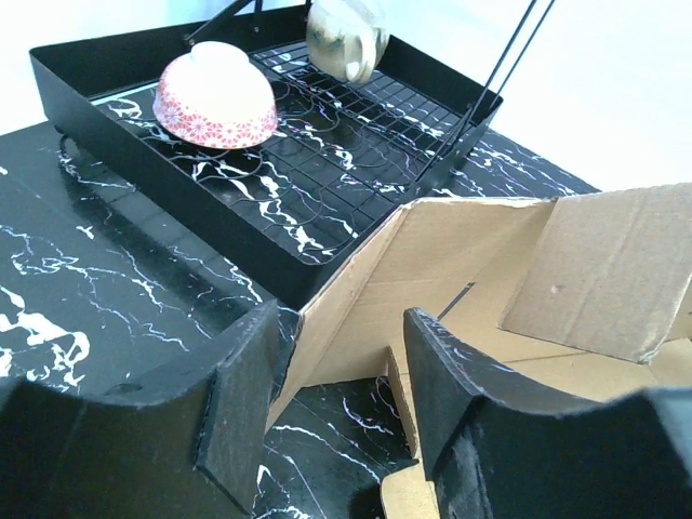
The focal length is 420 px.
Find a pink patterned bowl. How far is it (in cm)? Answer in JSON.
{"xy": [214, 102], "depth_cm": 36.0}
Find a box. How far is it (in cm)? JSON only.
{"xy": [573, 283], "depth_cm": 13.4}
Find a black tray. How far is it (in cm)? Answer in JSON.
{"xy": [287, 205], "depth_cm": 39.0}
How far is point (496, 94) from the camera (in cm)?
52.1
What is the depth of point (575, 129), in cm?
61.3
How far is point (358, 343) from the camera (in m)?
0.240
